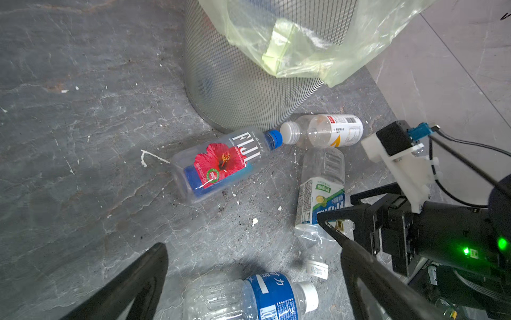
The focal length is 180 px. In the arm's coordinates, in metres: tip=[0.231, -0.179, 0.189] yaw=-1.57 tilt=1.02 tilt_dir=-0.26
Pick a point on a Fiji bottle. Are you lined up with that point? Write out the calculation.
Fiji bottle: pixel (221, 165)
Spot straight below the gripper: (204, 257)
Error right in the image: about -0.001 m
Error up in the image: about 0.095 m
Image right, in the arm's axes = (cos(yaw), sin(yaw)) = (cos(-1.57), sin(-1.57)) = (0.001, -1.000)
Image up, in the arm's axes = (-sin(yaw), cos(yaw)) = (1.000, 0.001)
Move = error right * image right + error up * image up = -0.001 * (0.001, -1.000) + 0.095 * (1.000, 0.001) = (0.095, 0.001) m
Target = tip + move = (0.231, -0.179) + (0.095, 0.001) = (0.326, -0.178) m
Length of the move = sqrt(0.095^2 + 0.001^2) = 0.095 m
Lined up (within 0.02 m)? 0.095 >= 0.02, so no
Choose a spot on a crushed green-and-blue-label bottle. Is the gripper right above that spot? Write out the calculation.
Crushed green-and-blue-label bottle: pixel (320, 194)
Spot straight below the gripper: (204, 257)
Error right in the image: about 0.160 m
Error up in the image: about 0.081 m
Image right, in the arm's axes = (cos(yaw), sin(yaw)) = (cos(-1.57), sin(-1.57)) = (0.001, -1.000)
Image up, in the arm's axes = (-sin(yaw), cos(yaw)) = (1.000, 0.001)
Move = error right * image right + error up * image up = 0.160 * (0.001, -1.000) + 0.081 * (1.000, 0.001) = (0.081, -0.160) m
Target = tip + move = (0.231, -0.179) + (0.081, -0.160) = (0.312, -0.339) m
Length of the move = sqrt(0.081^2 + (-0.160)^2) = 0.179 m
Lined up (within 0.02 m)? 0.179 >= 0.02, so no
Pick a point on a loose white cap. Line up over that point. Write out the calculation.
Loose white cap: pixel (317, 267)
Spot straight below the gripper: (204, 257)
Error right in the image: about 0.154 m
Error up in the image: about -0.012 m
Image right, in the arm's axes = (cos(yaw), sin(yaw)) = (cos(-1.57), sin(-1.57)) = (0.001, -1.000)
Image up, in the arm's axes = (-sin(yaw), cos(yaw)) = (1.000, 0.001)
Move = error right * image right + error up * image up = 0.154 * (0.001, -1.000) + (-0.012) * (1.000, 0.001) = (-0.012, -0.154) m
Target = tip + move = (0.231, -0.179) + (-0.012, -0.154) = (0.219, -0.333) m
Length of the move = sqrt((-0.012)^2 + (-0.154)^2) = 0.154 m
Lined up before moving (within 0.02 m)? 0.154 >= 0.02, so no
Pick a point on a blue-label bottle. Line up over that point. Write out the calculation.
Blue-label bottle: pixel (264, 299)
Spot straight below the gripper: (204, 257)
Error right in the image: about 0.061 m
Error up in the image: about -0.038 m
Image right, in the arm's axes = (cos(yaw), sin(yaw)) = (cos(-1.57), sin(-1.57)) = (0.001, -1.000)
Image up, in the arm's axes = (-sin(yaw), cos(yaw)) = (1.000, 0.001)
Move = error right * image right + error up * image up = 0.061 * (0.001, -1.000) + (-0.038) * (1.000, 0.001) = (-0.038, -0.061) m
Target = tip + move = (0.231, -0.179) + (-0.038, -0.061) = (0.193, -0.240) m
Length of the move = sqrt((-0.038)^2 + (-0.061)^2) = 0.072 m
Lined up before moving (within 0.02 m)? 0.072 >= 0.02, so no
